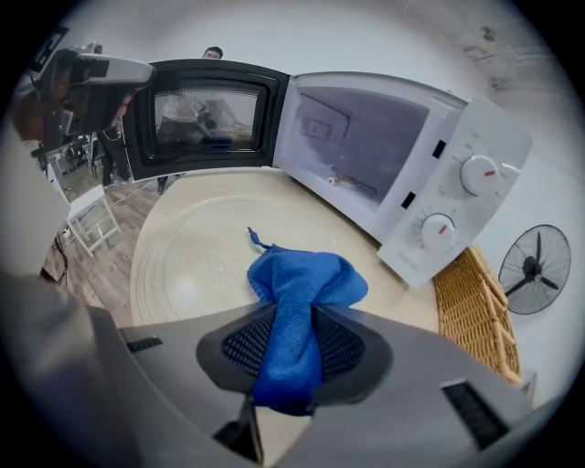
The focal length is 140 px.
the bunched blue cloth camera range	0.103 m
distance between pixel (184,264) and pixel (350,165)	0.505 m
